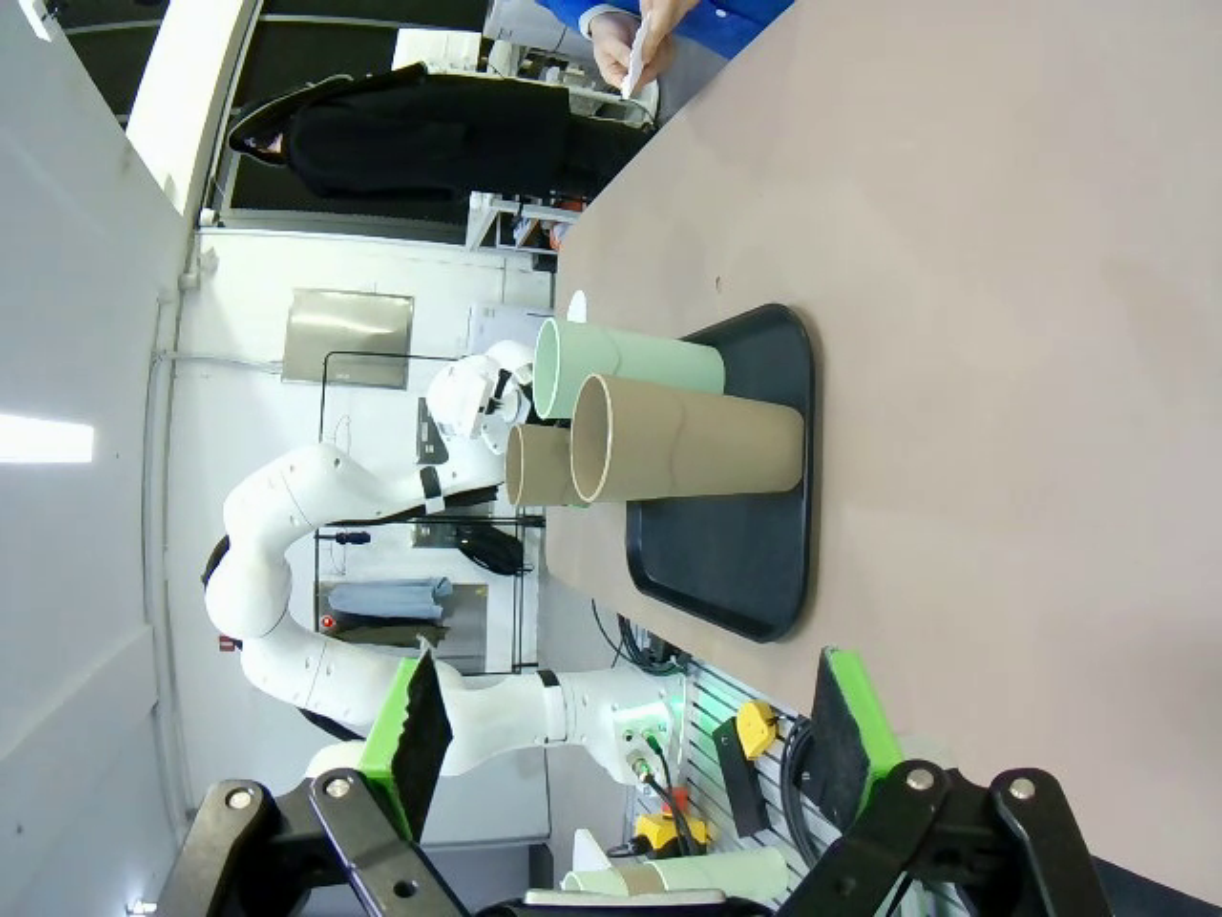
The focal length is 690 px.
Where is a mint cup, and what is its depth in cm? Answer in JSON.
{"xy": [575, 352], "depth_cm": 54.6}
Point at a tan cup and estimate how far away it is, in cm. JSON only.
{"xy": [652, 440], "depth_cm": 43.4}
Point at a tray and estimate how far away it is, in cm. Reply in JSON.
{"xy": [722, 558], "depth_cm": 60.6}
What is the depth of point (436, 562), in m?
4.18
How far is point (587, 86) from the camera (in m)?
3.15
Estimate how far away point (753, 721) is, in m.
0.77
